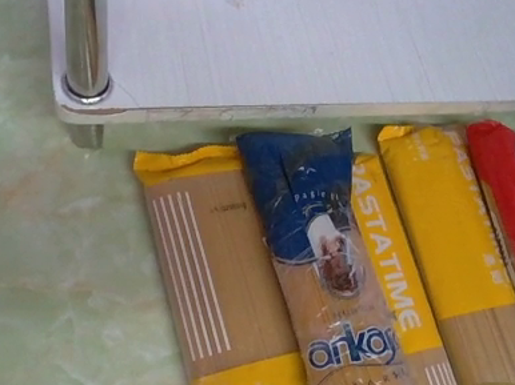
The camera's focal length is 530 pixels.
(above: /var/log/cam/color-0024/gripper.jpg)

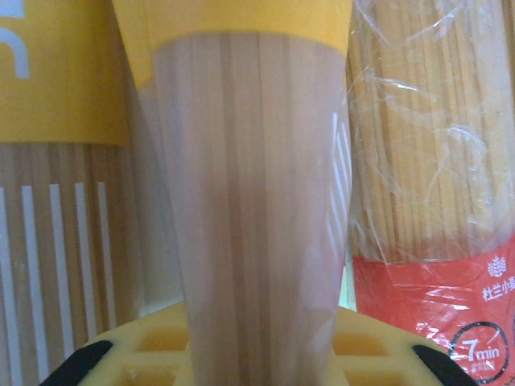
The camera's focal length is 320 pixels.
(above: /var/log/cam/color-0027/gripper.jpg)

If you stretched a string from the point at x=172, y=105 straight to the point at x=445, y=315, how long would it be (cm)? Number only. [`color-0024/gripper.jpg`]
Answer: 24.1
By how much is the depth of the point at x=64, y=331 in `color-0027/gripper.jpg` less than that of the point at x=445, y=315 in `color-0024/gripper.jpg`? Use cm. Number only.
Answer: 30.3
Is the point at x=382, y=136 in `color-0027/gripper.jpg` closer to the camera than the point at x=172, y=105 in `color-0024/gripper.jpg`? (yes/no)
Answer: yes
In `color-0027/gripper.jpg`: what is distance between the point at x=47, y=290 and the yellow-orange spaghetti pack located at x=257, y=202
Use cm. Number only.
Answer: 6.2
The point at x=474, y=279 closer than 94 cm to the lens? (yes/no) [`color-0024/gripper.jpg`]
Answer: yes
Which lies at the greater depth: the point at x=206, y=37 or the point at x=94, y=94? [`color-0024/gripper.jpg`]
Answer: point at x=206, y=37
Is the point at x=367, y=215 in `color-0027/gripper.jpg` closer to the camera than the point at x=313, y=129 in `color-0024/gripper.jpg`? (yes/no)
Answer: yes
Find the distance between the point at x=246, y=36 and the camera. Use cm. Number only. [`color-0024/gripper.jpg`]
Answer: 37.0
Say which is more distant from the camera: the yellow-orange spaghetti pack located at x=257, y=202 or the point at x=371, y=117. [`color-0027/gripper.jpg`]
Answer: point at x=371, y=117
